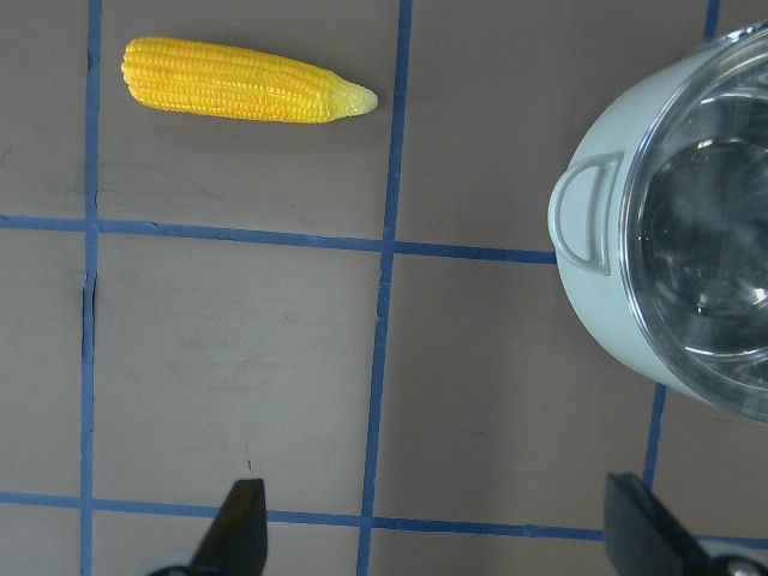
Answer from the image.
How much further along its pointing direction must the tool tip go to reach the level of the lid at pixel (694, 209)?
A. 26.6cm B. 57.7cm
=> A
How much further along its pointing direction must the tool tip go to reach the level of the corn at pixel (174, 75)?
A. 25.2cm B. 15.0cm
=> A
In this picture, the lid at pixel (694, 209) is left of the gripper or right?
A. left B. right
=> B
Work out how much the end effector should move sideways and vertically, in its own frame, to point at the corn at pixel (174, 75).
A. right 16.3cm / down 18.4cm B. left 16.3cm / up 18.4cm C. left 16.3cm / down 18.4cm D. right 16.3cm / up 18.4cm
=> B
